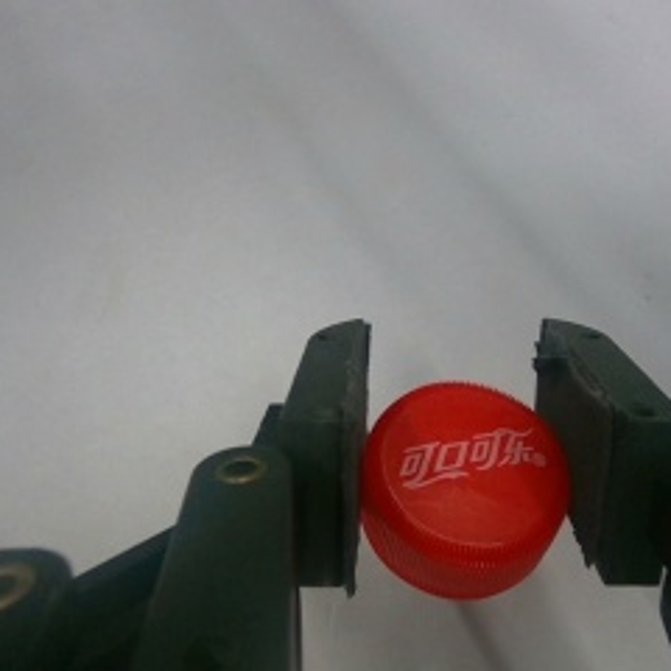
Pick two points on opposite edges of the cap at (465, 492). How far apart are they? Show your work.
Physical span ≈ 2.9 cm
Edge pixels: (465, 384), (465, 599)
Apparent span = 599 - 384 = 215 px
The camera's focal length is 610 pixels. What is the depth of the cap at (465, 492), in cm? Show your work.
Depth = focal length × physical span / apparent span = 610 × 2.9 / 215 = 8.2 cm
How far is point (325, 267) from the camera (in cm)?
15.0
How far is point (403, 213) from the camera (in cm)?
15.6
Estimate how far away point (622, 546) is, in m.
0.078
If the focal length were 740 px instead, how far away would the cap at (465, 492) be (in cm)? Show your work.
Depth = focal length × physical span / apparent span = 740 × 2.9 / 215 = 10.0 cm
